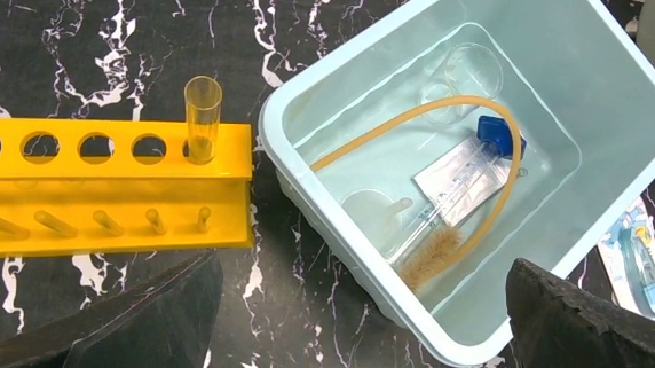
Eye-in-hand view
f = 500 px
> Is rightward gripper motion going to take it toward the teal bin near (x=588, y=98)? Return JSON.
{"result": true}
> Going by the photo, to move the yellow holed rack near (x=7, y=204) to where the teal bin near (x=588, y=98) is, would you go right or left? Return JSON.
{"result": "right"}
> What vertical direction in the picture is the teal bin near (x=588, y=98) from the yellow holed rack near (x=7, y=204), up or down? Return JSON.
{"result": "up"}
